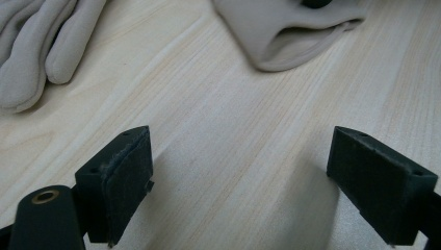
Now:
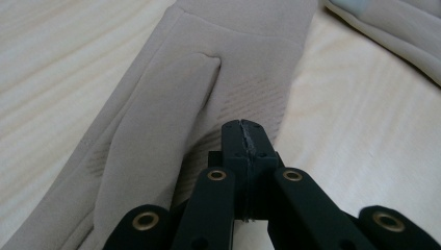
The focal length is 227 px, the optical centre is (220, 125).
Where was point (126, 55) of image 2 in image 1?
out of view
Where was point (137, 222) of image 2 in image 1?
on the gripper
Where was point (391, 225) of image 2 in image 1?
on the gripper
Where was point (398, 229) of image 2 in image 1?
on the gripper
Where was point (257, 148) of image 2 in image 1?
on the gripper
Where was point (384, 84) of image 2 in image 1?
out of view
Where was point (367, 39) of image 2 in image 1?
out of view
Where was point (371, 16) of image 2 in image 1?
out of view
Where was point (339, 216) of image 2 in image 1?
on the gripper
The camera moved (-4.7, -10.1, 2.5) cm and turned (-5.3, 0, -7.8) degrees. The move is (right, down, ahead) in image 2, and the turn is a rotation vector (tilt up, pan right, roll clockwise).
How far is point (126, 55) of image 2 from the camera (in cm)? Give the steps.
Same point in image 1: out of view, so can't triangulate
Depth by eye ≈ 13.8 cm
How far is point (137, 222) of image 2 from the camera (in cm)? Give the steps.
Same point in image 1: it moves with the camera, so can't triangulate
Depth by eye ≈ 5.5 cm
